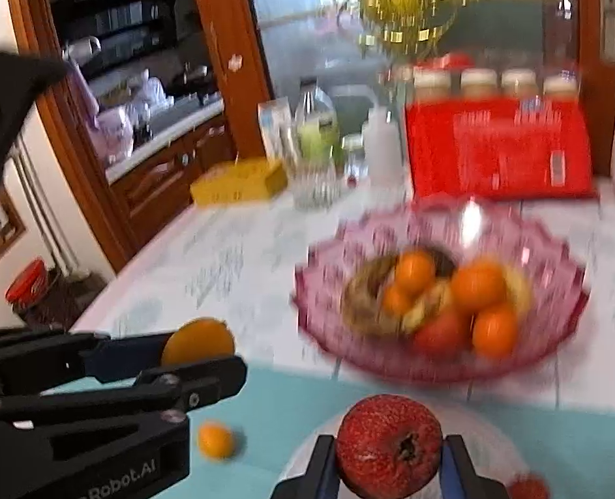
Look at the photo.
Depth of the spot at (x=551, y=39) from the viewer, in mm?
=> About 537 millimetres.
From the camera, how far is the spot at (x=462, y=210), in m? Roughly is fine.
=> That's 0.44 metres.
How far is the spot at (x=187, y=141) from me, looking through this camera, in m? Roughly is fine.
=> About 1.75 metres from the camera.
